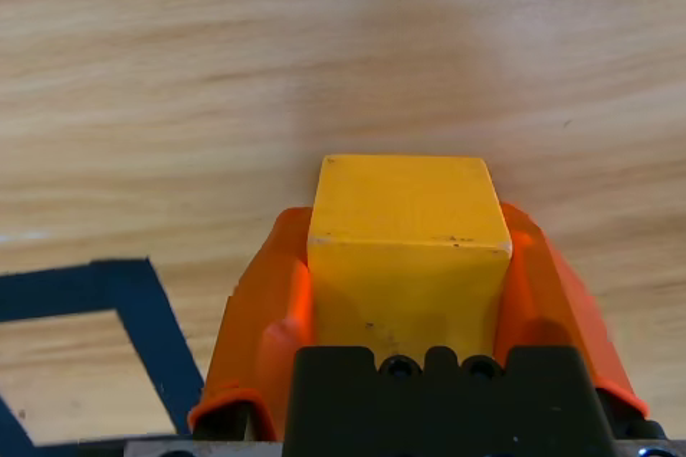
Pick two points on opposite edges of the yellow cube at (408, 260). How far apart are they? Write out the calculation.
Actual size ≈ 4.1 cm
Endpoints: (308, 260), (511, 260)
Size in the image = 511 - 308 = 203 px
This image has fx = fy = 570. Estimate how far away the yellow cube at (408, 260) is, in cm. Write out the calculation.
Depth = focal length × actual size / size in the image = 570 × 4.1 / 203 = 11.5 cm
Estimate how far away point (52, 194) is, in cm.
16.6
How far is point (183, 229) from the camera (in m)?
0.170
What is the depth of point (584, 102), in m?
0.145
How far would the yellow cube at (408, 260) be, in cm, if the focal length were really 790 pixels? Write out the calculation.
Depth = focal length × actual size / size in the image = 790 × 4.1 / 203 = 16.0 cm
